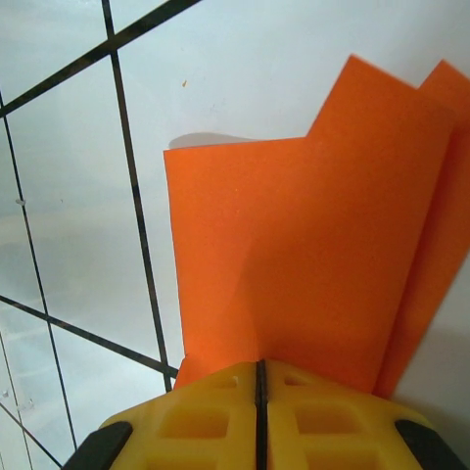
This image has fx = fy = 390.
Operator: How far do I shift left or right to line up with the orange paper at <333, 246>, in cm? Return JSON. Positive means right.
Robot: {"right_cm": 1.3}
